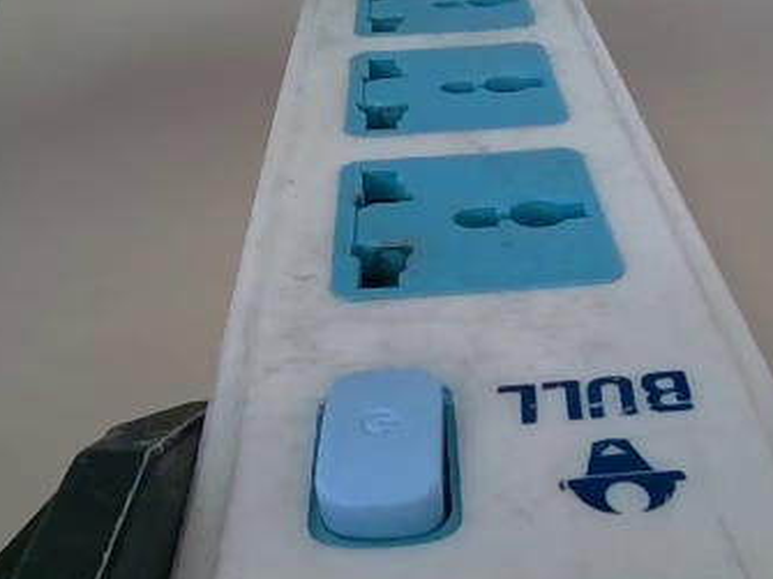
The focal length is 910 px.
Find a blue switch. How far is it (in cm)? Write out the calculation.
Pixel: (384, 455)
Edge pixels: (317, 456), (448, 456)
Apparent span = 448 - 317 = 131 px
True span: about 1.1 cm
Distance from the camera = focal length * true span / apparent span = 910 * 1.1 / 131 = 7.6 cm
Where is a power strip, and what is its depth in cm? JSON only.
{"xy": [515, 547], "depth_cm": 7.2}
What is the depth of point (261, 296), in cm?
10.1
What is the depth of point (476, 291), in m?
0.098
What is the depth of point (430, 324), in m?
0.094
